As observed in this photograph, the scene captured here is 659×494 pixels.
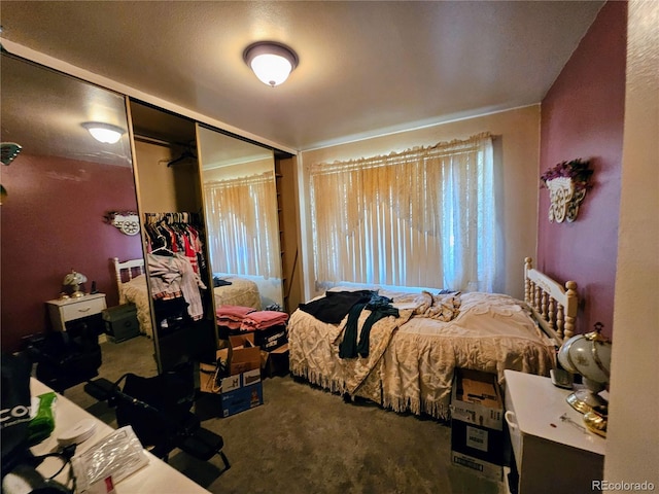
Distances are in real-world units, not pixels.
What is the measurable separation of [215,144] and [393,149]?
2.02 meters

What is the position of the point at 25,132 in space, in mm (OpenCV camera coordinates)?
(-1675, -632, 1381)

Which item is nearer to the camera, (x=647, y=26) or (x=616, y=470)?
(x=647, y=26)

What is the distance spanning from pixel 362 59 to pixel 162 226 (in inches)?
78.8

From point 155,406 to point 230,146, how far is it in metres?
2.44

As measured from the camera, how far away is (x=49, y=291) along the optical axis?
1.42 meters

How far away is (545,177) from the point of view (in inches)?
76.8

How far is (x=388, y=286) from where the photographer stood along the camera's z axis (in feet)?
10.5

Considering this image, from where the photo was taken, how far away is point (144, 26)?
129 centimetres

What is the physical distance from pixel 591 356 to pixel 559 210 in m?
1.15

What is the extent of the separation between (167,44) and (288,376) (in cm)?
272

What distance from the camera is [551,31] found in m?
1.42

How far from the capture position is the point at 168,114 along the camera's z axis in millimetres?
2117

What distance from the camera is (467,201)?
8.64 feet

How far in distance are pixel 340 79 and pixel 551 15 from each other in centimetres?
121

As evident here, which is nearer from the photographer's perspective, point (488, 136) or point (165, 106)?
point (165, 106)

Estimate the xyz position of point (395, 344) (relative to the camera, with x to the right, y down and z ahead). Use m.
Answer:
(0.51, 0.75, 1.93)

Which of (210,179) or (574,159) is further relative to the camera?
(210,179)

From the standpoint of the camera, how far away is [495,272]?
2.62m

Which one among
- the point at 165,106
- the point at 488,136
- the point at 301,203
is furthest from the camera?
the point at 301,203

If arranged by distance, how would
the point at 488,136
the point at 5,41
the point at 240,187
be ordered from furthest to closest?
the point at 240,187, the point at 488,136, the point at 5,41

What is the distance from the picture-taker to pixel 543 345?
1.61m

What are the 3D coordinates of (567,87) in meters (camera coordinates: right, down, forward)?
(1.62, -1.08, 1.71)
